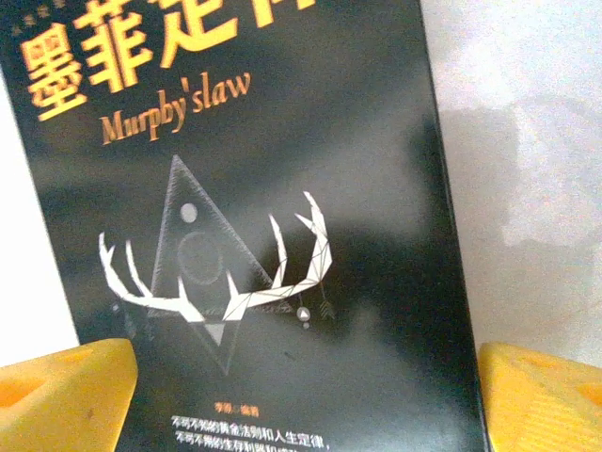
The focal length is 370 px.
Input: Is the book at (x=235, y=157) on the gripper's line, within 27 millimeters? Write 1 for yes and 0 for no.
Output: 0
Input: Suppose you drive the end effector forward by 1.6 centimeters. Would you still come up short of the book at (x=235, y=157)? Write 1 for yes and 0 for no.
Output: 1
